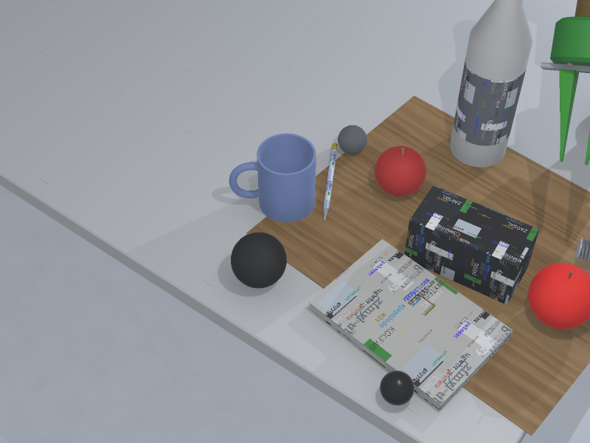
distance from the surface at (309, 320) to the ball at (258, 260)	94 mm.
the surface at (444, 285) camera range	1050 mm.
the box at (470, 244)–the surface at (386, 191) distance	166 mm.
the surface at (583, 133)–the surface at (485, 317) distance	372 mm.
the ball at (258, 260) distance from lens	1018 mm.
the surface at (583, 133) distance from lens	1242 mm.
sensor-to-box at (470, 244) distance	1013 mm.
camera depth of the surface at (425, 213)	1044 mm.
